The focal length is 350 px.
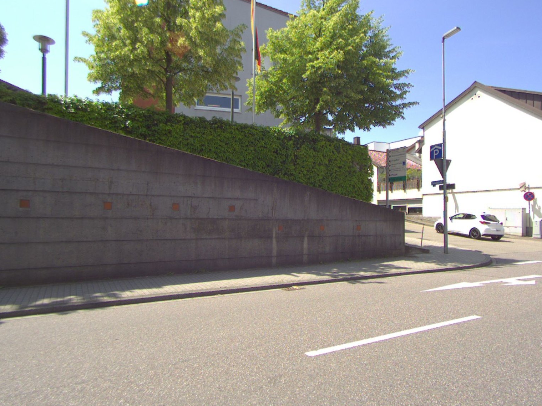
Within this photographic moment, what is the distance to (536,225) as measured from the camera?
73.6 ft

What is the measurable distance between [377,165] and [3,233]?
32.3 metres

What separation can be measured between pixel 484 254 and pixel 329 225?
6.33 m

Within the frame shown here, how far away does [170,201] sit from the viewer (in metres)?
8.39

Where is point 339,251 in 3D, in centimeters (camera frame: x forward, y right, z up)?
(1114, 218, -148)

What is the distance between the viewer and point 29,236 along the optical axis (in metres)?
6.89

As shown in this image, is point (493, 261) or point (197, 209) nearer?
point (197, 209)

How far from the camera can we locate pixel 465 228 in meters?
20.4

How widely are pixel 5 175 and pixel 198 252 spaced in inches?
167

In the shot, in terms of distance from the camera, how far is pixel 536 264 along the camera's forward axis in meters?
11.1

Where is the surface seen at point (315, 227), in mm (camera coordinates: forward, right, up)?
(10603, 1347, -727)

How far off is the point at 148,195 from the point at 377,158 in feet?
101

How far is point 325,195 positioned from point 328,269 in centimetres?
258

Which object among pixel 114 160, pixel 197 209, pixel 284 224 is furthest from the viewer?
pixel 284 224

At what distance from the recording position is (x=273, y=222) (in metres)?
9.89

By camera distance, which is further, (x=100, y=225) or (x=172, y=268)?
(x=172, y=268)

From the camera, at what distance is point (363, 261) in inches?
419

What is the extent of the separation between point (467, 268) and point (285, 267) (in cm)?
540

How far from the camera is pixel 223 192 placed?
9.04 metres

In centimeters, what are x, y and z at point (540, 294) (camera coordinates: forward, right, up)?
(641, 485, -158)

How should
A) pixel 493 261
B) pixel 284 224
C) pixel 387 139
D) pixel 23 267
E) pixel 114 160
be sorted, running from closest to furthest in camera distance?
pixel 23 267
pixel 114 160
pixel 284 224
pixel 493 261
pixel 387 139

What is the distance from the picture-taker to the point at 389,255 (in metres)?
11.6

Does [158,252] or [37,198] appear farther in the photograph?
[158,252]
